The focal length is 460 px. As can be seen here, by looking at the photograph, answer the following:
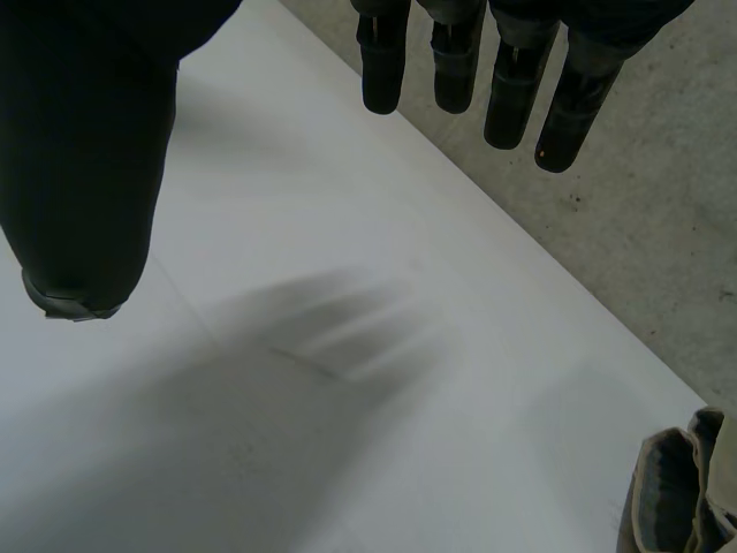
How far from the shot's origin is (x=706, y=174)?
52.1cm

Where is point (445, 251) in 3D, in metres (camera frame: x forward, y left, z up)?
(0.408, -0.072, 0.019)

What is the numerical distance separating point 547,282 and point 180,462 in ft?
1.522

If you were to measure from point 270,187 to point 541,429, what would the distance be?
242 mm

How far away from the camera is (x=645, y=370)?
50.4 centimetres

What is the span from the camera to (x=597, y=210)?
1.941 feet

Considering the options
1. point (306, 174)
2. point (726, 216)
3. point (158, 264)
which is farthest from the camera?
point (726, 216)

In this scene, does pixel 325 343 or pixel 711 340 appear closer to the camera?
pixel 325 343

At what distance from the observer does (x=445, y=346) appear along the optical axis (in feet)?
0.975

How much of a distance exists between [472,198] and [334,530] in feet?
1.645

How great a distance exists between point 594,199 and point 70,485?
62.2cm

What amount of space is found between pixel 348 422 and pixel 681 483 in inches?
10.20

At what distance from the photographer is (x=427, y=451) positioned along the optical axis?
0.222 meters

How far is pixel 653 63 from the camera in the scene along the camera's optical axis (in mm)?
532

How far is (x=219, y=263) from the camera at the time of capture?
234 mm

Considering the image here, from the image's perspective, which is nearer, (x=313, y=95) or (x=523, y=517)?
(x=523, y=517)

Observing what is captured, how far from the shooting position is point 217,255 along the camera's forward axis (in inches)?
9.34

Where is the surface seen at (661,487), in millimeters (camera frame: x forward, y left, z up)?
(301, -199, -144)

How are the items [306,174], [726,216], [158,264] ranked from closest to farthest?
[158,264] → [306,174] → [726,216]

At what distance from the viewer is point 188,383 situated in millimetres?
176

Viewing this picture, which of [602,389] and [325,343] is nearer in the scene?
[325,343]

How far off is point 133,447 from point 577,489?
24.7 cm

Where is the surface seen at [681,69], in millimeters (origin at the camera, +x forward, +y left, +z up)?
(519, -366, 235)
